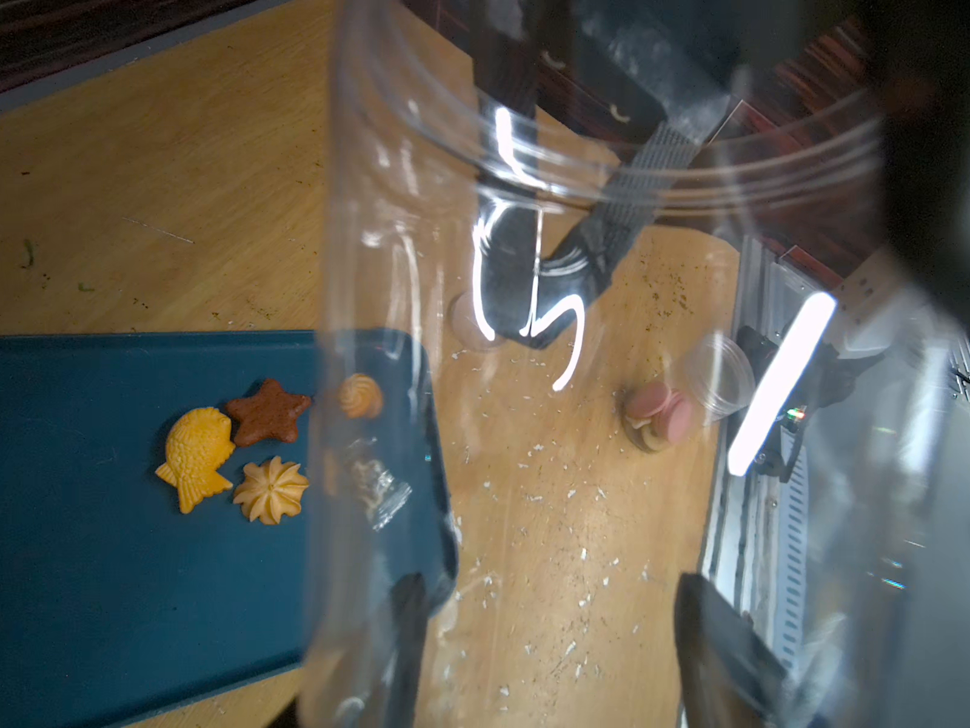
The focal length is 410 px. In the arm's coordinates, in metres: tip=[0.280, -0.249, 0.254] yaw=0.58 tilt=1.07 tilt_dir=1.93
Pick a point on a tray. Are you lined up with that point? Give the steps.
Tray: pixel (121, 608)
Spot straight below the gripper: (416, 629)
Error right in the picture ~ -0.169 m
Error up in the picture ~ 0.009 m
Picture right, in the arm's axes = (cos(yaw), sin(yaw)) = (cos(0.58), sin(0.58)) = (0.836, 0.548)
Picture up, in the arm's axes = (-sin(yaw), cos(yaw)) = (-0.548, 0.836)
Move = error right * picture right + error up * picture up = -0.169 * (0.836, 0.548) + 0.009 * (-0.548, 0.836) = (-0.146, -0.085) m
Goal = tip + move = (0.280, -0.249) + (-0.146, -0.085) = (0.134, -0.334) m
Distance to move = sqrt((-0.146)**2 + (-0.085)**2) = 0.169 m
Lined up (within 0.02 m)? 0.169 >= 0.02, so no
